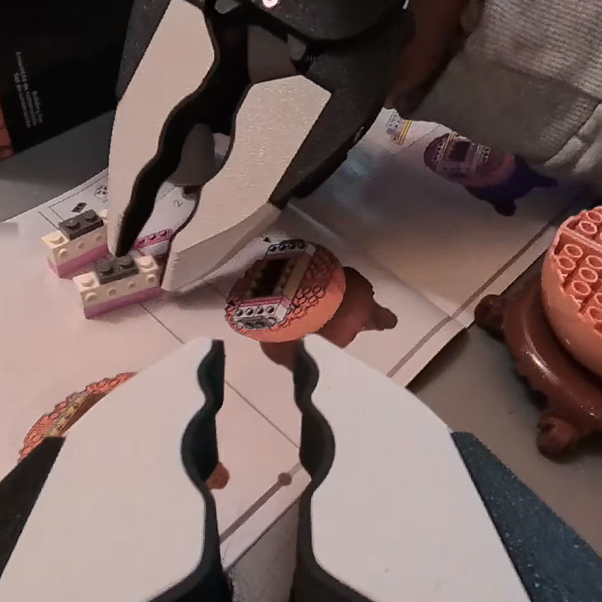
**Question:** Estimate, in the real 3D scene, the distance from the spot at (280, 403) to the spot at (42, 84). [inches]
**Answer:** 7.4 in

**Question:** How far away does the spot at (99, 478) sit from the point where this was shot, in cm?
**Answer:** 8.1 cm

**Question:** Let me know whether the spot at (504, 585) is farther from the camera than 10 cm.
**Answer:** no

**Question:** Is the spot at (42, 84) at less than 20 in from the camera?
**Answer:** yes

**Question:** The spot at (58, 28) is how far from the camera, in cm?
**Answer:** 25.8 cm

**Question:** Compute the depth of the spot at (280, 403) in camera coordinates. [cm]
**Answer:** 20.4 cm

